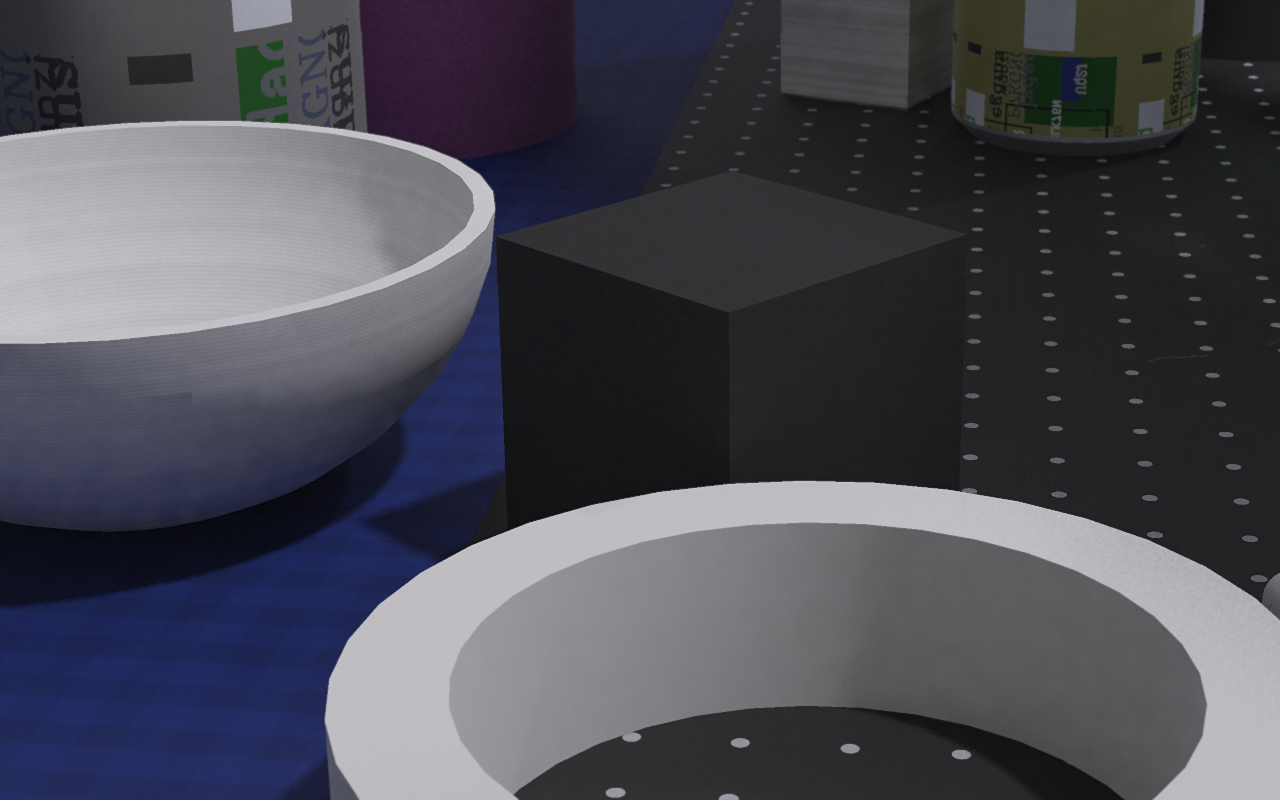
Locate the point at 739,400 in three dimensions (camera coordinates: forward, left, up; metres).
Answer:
(0.295, -0.012, 0.000)

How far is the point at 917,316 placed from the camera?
1.033ft

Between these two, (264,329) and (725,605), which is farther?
(264,329)

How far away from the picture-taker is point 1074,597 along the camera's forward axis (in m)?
0.269

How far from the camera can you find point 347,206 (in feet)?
1.285

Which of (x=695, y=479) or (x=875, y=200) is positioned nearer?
(x=695, y=479)

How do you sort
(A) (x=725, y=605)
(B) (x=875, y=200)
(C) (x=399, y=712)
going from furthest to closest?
1. (B) (x=875, y=200)
2. (A) (x=725, y=605)
3. (C) (x=399, y=712)

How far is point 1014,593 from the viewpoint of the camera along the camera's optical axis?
0.275 meters

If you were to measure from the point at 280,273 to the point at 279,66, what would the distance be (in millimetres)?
49

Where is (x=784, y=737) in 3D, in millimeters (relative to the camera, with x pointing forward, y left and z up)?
(283, -17, -39)

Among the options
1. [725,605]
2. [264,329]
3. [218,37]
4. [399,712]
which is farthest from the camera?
[218,37]

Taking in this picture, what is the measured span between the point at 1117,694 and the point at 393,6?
0.943ft

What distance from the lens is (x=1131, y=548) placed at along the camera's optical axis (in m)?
0.273

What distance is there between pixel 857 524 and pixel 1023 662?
2.5 centimetres

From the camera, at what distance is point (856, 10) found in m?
0.550

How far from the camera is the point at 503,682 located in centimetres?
26.5

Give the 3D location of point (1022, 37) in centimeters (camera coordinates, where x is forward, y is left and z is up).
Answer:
(50.5, -8.0, 7.6)

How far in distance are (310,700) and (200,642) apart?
0.023 metres

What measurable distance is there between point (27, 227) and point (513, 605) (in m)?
0.163

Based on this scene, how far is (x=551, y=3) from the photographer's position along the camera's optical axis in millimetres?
528

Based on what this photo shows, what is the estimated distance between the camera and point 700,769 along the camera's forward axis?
0.276 metres

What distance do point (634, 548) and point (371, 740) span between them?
0.051m
